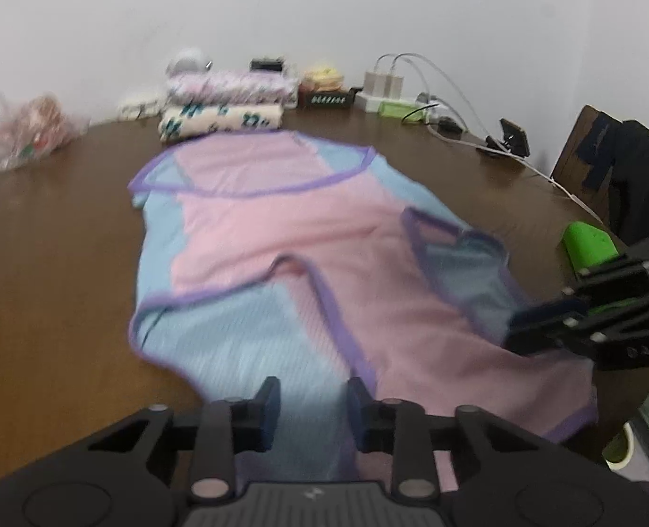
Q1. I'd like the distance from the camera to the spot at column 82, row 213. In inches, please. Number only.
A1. 11

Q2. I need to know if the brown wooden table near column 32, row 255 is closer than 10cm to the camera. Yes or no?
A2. No.

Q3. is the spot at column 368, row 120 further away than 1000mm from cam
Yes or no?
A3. No.

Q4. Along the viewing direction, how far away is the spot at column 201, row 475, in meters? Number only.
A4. 0.06

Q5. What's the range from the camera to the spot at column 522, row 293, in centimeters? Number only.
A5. 26

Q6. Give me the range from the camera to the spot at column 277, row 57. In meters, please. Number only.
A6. 0.66

